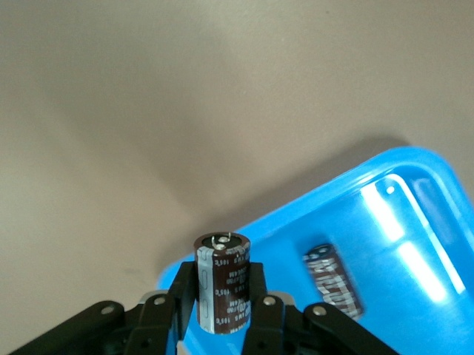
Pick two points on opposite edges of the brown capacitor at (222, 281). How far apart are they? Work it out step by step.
Actual span ≈ 5.2 cm
Opposite edges: (222, 232), (222, 333)
Apparent span = 333 - 232 = 101 px
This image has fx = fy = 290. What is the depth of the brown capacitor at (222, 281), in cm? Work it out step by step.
Distance = focal length × actual span / apparent span = 290 × 5.2 / 101 = 14.9 cm
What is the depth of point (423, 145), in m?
0.23
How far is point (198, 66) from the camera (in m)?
0.25
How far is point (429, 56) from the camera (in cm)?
22.1
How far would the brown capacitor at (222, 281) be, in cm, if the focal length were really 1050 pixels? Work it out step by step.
Distance = focal length × actual span / apparent span = 1050 × 5.2 / 101 = 54.1 cm
